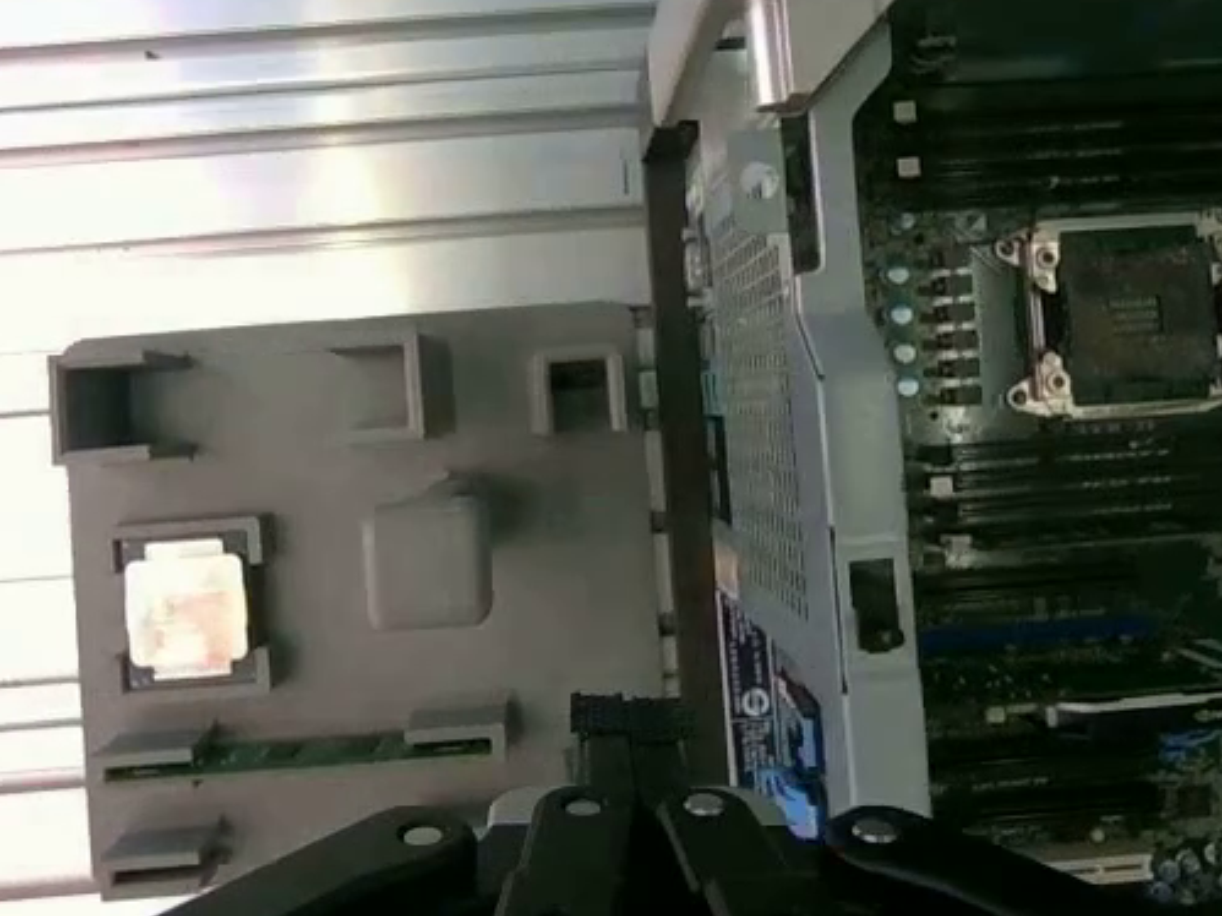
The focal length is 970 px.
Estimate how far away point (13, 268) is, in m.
0.370
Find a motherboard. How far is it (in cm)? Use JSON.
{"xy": [1113, 576], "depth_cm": 35.9}
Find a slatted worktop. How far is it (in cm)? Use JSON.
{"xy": [228, 64], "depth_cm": 37.6}
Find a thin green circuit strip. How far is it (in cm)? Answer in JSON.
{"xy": [302, 753], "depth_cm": 35.0}
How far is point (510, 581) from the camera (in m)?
0.365
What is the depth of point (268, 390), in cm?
36.4
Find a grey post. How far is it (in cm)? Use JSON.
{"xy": [432, 564], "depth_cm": 22.7}
